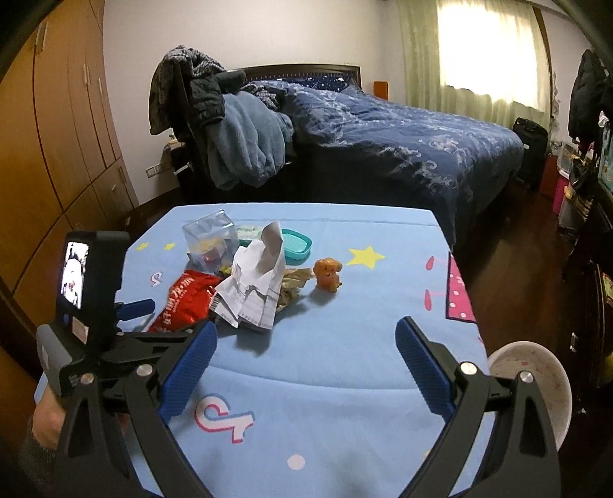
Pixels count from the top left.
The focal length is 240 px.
Can you tell me whether the point at x=245, y=60 or the point at x=279, y=328 is closer to the camera?
point at x=279, y=328
Distance of the point at x=245, y=60 relative to the point at x=276, y=326 (millimeters)?
2516
What's the z-distance of the point at x=266, y=201 from the camera (millimeters)?
921
is the camera less than 900 millimetres away from the point at x=226, y=64
No
How far does the point at x=139, y=153 lie from the point of view of this shot (millimeters)?
1564
what depth is the point at x=276, y=326 at
Answer in millimeters.
230
Tell me how far into the scene the point at x=156, y=376 sits, measured from the camera. Answer in millimeters.
62
Between the point at x=226, y=64 and the point at x=139, y=153, how far is it (millimeters)?
1165
